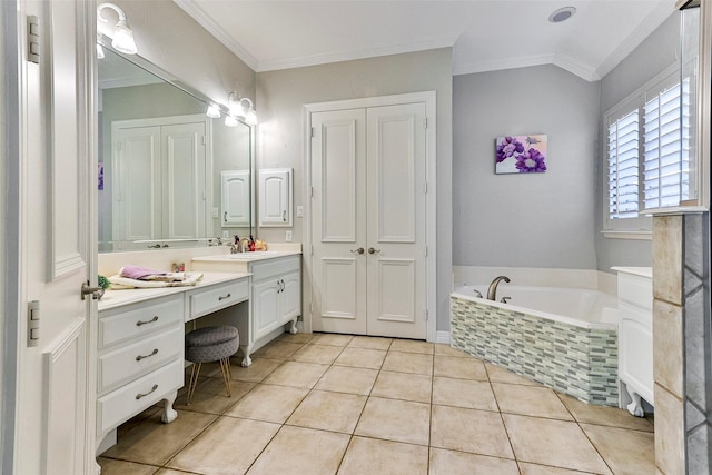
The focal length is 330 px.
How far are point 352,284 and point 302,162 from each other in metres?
1.38

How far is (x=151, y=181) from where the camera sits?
2289mm

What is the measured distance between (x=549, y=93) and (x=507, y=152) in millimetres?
724

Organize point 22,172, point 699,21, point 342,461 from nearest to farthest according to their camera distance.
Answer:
point 22,172 < point 699,21 < point 342,461

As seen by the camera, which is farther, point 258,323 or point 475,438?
point 258,323

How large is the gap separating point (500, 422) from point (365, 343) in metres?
1.51

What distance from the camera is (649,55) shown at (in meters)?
2.64

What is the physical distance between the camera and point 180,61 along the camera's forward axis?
8.55 feet

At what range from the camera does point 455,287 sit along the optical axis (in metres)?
3.63

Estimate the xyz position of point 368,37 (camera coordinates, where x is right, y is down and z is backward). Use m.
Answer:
(0.12, -1.89, -3.12)

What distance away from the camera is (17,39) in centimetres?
66

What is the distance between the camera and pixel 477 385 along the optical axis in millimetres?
2324

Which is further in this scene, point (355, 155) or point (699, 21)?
point (355, 155)

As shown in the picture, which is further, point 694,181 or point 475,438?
point 475,438

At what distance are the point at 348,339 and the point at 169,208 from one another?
1991 mm

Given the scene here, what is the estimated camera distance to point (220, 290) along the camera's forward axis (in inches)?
89.4

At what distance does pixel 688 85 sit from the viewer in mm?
1108

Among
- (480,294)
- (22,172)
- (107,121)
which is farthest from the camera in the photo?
(480,294)

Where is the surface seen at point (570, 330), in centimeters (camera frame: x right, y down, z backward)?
(143, 62, -220)

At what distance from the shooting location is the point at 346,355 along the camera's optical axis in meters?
2.89

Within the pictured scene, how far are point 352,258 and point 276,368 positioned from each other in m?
1.27

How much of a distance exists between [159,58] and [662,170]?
374 centimetres

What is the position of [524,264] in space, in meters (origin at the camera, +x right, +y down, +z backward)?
(1.83, 0.29, -3.57)
